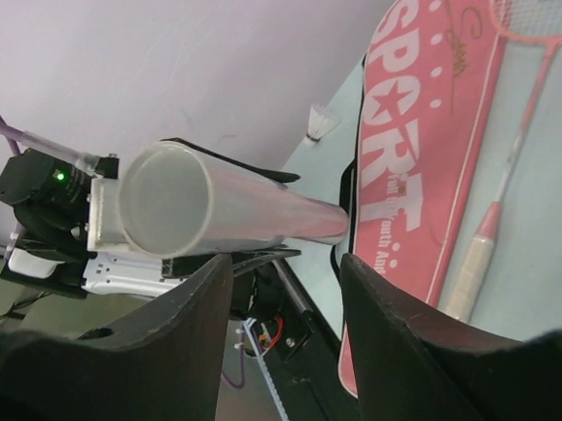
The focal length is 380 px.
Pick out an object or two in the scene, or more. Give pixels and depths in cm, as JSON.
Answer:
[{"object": "bag", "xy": [410, 177], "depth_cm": 54.3}]

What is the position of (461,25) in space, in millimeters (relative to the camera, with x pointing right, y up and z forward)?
(276, 282, 575)

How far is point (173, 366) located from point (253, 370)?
625mm

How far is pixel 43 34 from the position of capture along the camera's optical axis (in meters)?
0.61

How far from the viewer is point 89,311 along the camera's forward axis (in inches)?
33.85

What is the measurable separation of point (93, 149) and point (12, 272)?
284mm

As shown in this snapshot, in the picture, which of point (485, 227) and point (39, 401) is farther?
point (485, 227)

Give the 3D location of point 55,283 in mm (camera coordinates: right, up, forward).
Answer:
(-335, -109, 567)

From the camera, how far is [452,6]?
0.60 metres

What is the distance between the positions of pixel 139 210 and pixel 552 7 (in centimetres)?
56.4

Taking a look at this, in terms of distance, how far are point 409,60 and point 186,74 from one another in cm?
40.4

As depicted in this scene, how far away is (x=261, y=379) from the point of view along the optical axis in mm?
623

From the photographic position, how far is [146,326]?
0.261 feet

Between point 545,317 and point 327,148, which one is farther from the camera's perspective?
point 327,148

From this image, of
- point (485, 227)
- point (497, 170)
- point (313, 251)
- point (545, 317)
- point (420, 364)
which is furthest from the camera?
point (313, 251)

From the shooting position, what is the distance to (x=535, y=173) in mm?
427

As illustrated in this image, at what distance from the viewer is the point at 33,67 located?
631 millimetres

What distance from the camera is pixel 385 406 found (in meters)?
0.08
